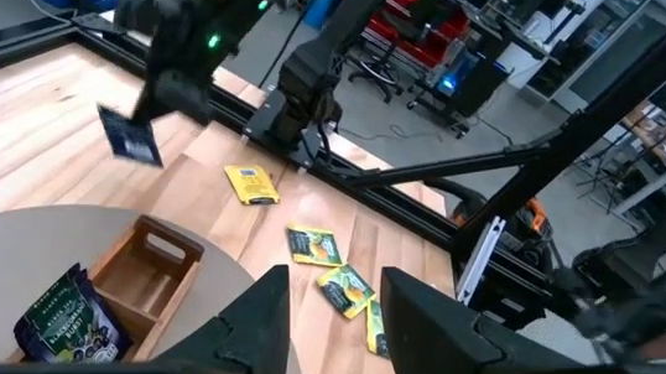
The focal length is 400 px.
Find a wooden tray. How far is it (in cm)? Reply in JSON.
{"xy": [141, 275], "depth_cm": 39.8}
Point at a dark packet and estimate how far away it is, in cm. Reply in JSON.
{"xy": [69, 331], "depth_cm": 28.6}
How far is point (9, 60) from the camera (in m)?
0.530
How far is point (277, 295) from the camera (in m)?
0.086
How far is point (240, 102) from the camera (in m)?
0.705
